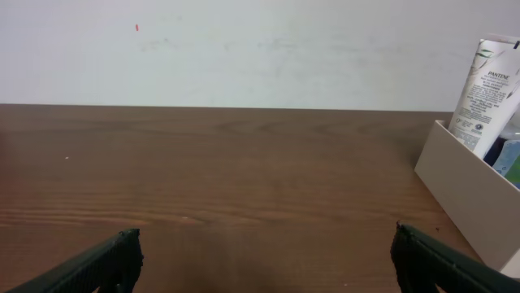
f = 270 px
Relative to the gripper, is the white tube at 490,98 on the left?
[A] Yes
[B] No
[B] No
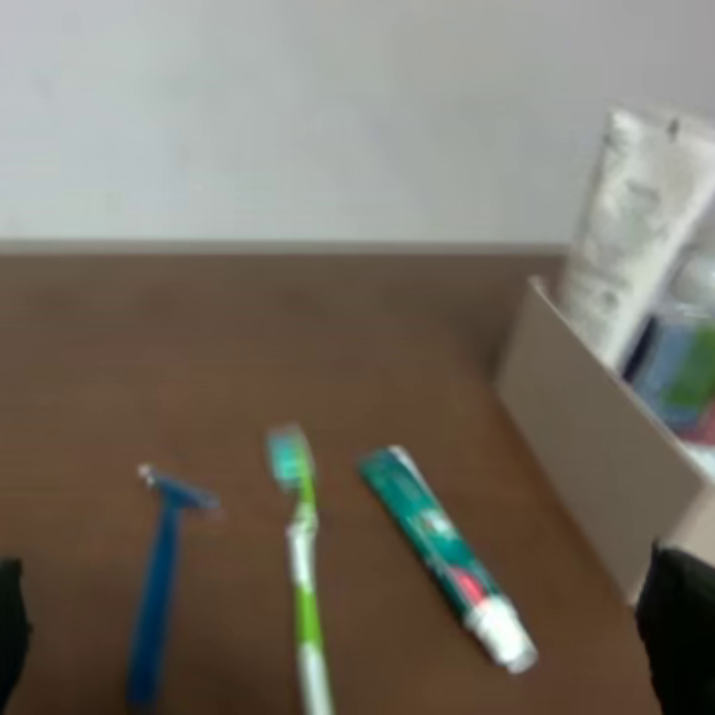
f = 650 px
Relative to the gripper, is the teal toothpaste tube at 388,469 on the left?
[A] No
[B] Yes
[A] No
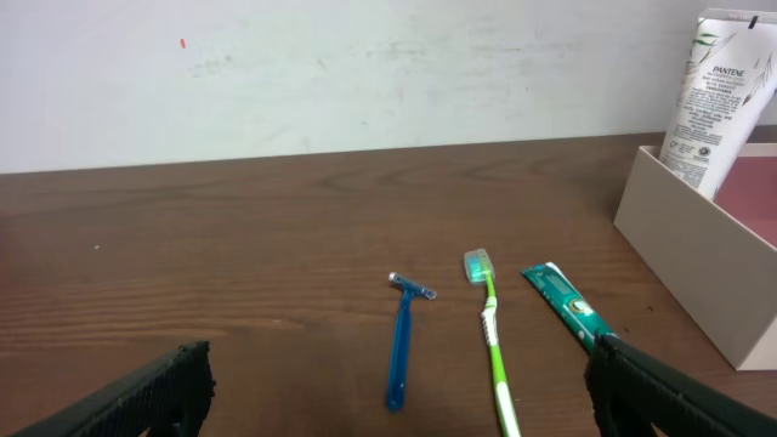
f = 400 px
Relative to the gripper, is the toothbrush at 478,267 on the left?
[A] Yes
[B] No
[B] No
